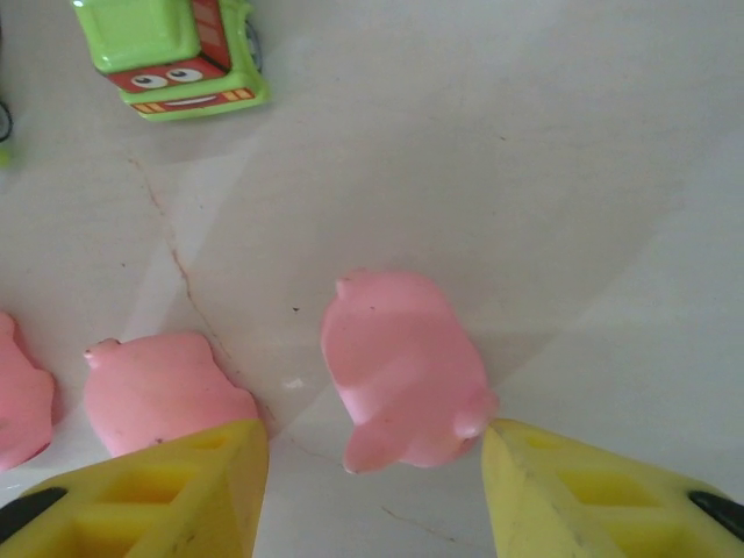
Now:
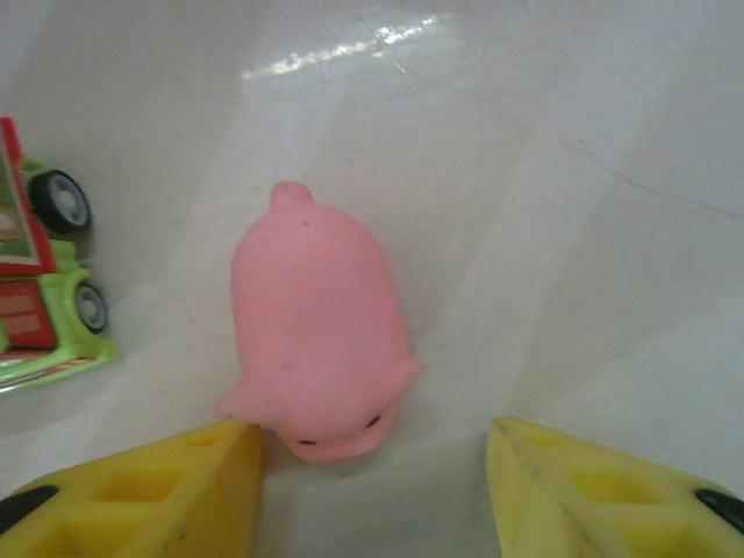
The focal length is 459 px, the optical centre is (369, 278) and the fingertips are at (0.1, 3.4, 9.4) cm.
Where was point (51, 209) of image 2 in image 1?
out of view
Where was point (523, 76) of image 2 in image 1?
out of view
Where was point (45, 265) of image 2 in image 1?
out of view
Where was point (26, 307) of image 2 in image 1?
[210, 20]
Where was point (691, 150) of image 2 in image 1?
out of view
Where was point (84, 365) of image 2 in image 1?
[243, 102]
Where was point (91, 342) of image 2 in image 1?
[254, 76]
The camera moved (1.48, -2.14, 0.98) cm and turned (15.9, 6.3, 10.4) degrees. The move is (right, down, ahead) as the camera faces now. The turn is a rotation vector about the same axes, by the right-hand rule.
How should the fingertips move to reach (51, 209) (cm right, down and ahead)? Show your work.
In image 1: out of view, so can't triangulate
Depth ~ 8.7 cm
Right of the camera = (x - centre x) * depth / focal length = (51 - 369) * 8.7 / 459 = -6.0 cm
Down from the camera = (y - centre y) * depth / focal length = (209 - 278) * 8.7 / 459 = -1.3 cm
Offset = (right, down, depth) - fingertips = (-6.0, -1.3, 8.7) - (0.1, 3.4, 9.4) = (-6.1, -4.7, -0.7) cm
Would the fingertips close on that exact spot? no
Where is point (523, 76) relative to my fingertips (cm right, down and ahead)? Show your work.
In image 1: out of view, so can't triangulate
Depth ~ 10.0 cm
Right of the camera = (x - centre x) * depth / focal length = (523 - 369) * 10.0 / 459 = 3.4 cm
Down from the camera = (y - centre y) * depth / focal length = (76 - 278) * 10.0 / 459 = -4.4 cm
Offset = (right, down, depth) - fingertips = (3.4, -4.4, 10.0) - (0.1, 3.4, 9.4) = (3.3, -7.8, 0.6) cm
Would the fingertips close on that exact spot? no
